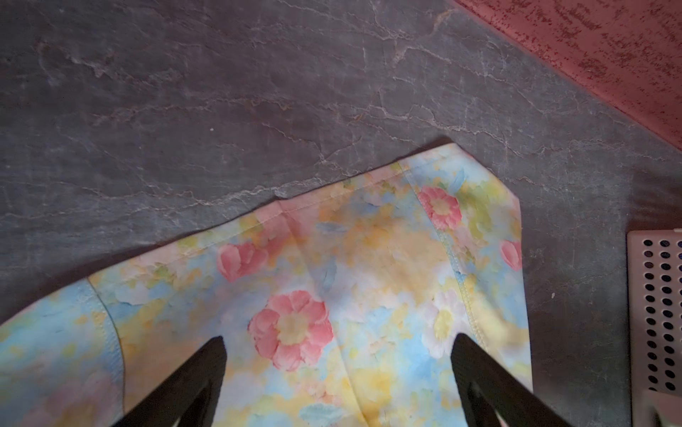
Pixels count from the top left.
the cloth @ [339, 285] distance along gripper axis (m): 0.073
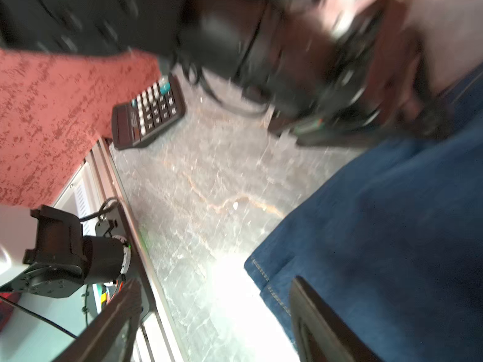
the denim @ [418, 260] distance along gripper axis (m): 0.045
